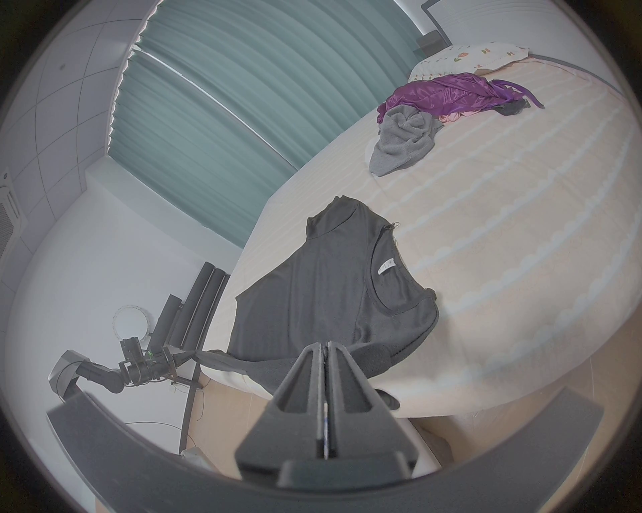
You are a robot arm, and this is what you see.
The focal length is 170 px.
What distance is there between the spot at x=343, y=263 and the spot at x=276, y=326?
A. 219 mm
B. 149 mm
C. 102 mm
A. 219 mm
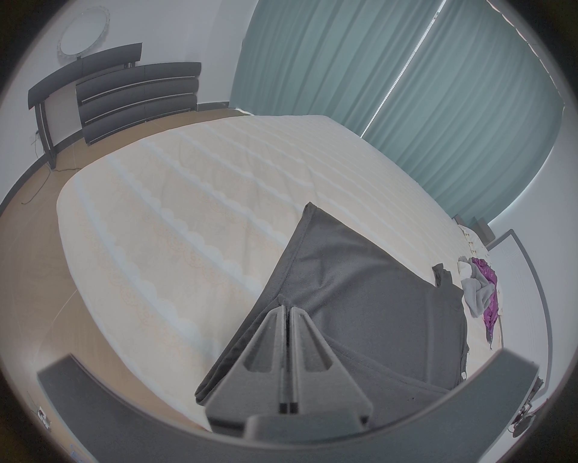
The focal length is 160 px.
What distance is there between the spot at x=166, y=254 and the spot at x=215, y=192?
A. 119 mm
B. 83 mm
A. 119 mm
